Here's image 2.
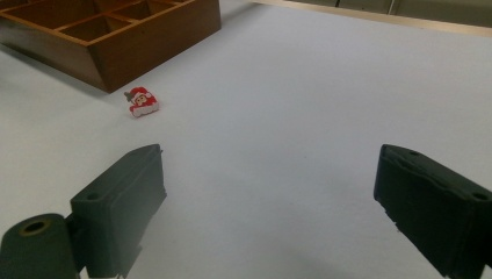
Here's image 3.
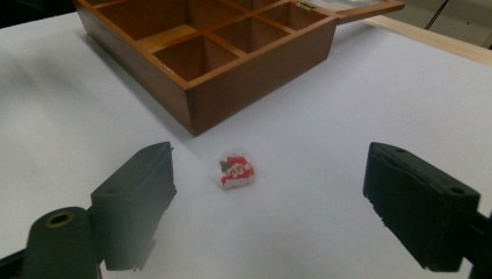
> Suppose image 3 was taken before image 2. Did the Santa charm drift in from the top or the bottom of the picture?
the bottom
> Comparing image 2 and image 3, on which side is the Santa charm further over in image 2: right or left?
left
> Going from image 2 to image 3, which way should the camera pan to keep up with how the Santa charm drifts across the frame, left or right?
right
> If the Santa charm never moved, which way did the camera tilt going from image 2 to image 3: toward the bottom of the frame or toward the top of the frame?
toward the top of the frame
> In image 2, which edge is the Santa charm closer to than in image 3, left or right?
left
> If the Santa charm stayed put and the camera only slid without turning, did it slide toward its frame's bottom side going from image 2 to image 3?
no
